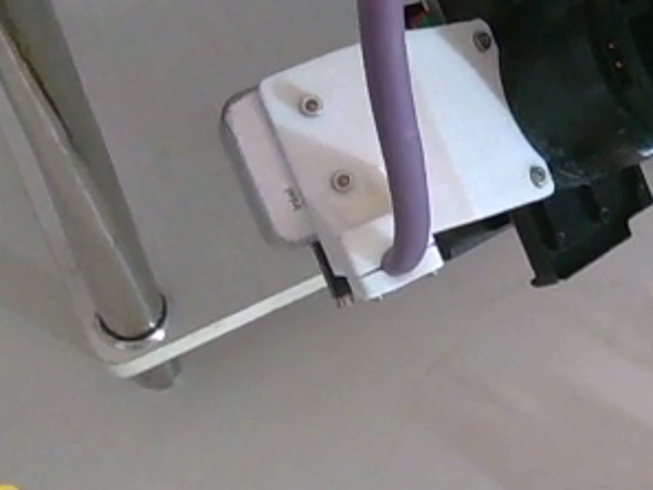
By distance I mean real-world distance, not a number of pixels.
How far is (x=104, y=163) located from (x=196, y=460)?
18.2 centimetres

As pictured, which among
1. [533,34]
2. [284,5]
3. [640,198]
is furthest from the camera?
[284,5]

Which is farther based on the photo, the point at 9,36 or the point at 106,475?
the point at 106,475

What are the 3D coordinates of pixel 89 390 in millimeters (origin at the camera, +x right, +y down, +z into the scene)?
(-109, 67, 414)

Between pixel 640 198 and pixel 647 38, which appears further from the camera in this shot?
pixel 640 198

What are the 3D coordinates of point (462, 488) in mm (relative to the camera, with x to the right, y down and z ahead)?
(63, 112, 397)

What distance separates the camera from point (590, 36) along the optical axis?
209 millimetres

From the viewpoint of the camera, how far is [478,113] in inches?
8.95

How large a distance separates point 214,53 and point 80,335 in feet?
0.494

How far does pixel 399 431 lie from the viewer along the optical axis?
40.9 centimetres

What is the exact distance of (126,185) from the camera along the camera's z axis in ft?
1.283

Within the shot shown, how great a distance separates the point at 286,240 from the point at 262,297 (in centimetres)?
15.9

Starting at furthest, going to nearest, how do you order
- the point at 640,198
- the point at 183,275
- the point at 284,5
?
the point at 284,5 > the point at 183,275 > the point at 640,198

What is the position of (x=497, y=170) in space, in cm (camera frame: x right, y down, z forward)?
(4.6, -2.0, 22.7)

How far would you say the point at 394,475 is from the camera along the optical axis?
1.311ft

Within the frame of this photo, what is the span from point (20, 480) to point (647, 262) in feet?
1.068

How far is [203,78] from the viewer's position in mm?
420

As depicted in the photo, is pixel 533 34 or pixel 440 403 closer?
pixel 533 34

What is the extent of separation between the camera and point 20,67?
0.678 ft

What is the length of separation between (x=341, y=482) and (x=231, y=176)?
0.147 m

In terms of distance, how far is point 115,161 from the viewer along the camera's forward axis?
0.397 metres

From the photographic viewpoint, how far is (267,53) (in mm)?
429

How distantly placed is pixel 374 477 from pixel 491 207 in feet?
0.692
